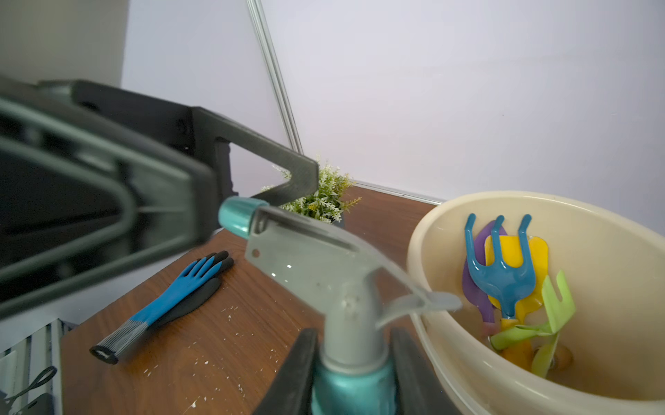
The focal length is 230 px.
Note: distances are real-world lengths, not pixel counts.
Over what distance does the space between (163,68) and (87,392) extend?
1.950ft

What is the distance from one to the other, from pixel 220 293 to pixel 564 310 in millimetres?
559

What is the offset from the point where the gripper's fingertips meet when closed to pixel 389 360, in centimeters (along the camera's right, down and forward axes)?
(1.4, -0.7, -2.4)

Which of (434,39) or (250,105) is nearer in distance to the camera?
(434,39)

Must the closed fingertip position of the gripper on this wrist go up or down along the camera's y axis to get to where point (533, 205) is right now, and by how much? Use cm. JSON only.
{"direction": "up", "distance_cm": 5.3}

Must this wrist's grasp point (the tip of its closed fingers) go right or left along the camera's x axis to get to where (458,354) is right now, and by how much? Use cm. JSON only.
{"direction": "right", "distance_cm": 8.0}

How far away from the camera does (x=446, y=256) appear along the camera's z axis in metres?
0.30

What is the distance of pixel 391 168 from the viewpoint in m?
0.64

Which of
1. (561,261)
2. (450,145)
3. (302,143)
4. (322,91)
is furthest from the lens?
(302,143)

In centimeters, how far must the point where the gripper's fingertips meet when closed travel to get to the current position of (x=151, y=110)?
13.6

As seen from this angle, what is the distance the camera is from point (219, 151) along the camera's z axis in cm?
14.4

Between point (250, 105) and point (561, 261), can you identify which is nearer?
point (561, 261)

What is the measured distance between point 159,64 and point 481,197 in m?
0.69

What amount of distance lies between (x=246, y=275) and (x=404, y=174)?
461mm

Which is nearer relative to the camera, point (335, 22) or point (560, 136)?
point (560, 136)

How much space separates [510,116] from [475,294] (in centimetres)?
33.1

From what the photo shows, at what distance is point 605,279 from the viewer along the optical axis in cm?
22.0

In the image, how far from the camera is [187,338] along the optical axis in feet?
1.40

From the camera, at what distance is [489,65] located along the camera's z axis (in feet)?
1.36

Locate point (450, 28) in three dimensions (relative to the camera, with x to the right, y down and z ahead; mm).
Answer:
(194, -304, 421)

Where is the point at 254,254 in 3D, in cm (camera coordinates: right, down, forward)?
(-3.6, 1.8, 9.6)

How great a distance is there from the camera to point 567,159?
1.352ft

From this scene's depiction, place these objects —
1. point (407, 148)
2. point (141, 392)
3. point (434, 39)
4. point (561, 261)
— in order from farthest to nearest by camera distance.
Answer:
1. point (407, 148)
2. point (434, 39)
3. point (141, 392)
4. point (561, 261)

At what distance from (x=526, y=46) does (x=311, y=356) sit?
0.52m

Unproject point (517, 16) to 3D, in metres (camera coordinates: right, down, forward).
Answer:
(0.274, -0.282, 0.365)

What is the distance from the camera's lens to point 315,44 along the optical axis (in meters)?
0.60

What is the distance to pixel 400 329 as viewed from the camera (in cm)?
8.2
